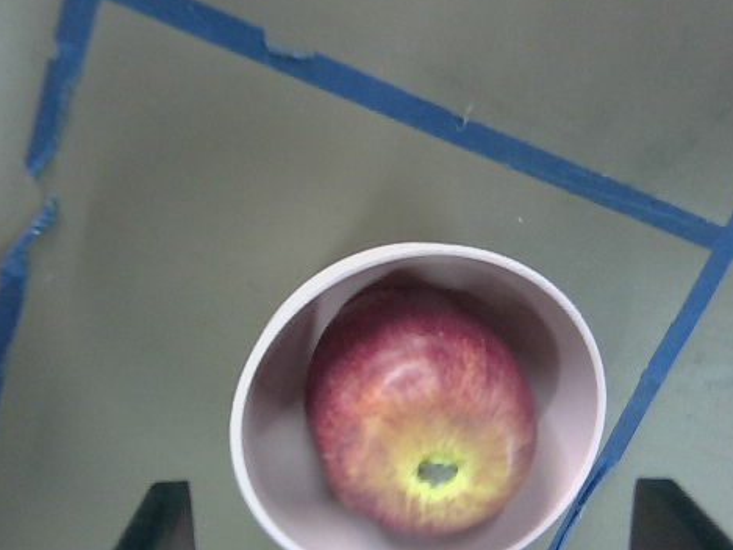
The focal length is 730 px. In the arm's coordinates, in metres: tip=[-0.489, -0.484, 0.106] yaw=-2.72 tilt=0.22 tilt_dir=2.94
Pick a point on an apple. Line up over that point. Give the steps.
Apple: at (418, 397)
Where the gripper would land: (366, 397)
Gap right in the image ~ 0.014 m
Gap up in the image ~ 0.000 m
Image right, in the arm's axes = (cos(yaw), sin(yaw)) = (cos(-2.72), sin(-2.72)) = (-0.912, -0.409)
Image up, in the arm's axes = (-sin(yaw), cos(yaw)) = (0.409, -0.912)
Move = gap right * image right + gap up * image up = 0.014 * (-0.912, -0.409) + 0.000 * (0.409, -0.912) = (-0.013, -0.006) m
Goal = tip + move = (-0.489, -0.484) + (-0.013, -0.006) = (-0.502, -0.490) m
Length of the move = sqrt((-0.013)**2 + (-0.006)**2) = 0.014 m
Lined up before moving (within 0.02 m)? 0.014 < 0.02, so yes
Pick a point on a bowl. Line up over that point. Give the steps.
Bowl: at (289, 499)
Where the gripper would land: (366, 397)
Gap right in the image ~ -0.022 m
Gap up in the image ~ -0.047 m
Image right, in the arm's axes = (cos(yaw), sin(yaw)) = (cos(-2.72), sin(-2.72)) = (-0.912, -0.409)
Image up, in the arm's axes = (-sin(yaw), cos(yaw)) = (0.409, -0.912)
Move = gap right * image right + gap up * image up = -0.022 * (-0.912, -0.409) + (-0.047) * (0.409, -0.912) = (0.001, 0.052) m
Goal = tip + move = (-0.489, -0.484) + (0.001, 0.052) = (-0.488, -0.432) m
Length of the move = sqrt(0.001**2 + 0.052**2) = 0.052 m
Lined up before moving (within 0.02 m)? 0.052 >= 0.02, so no
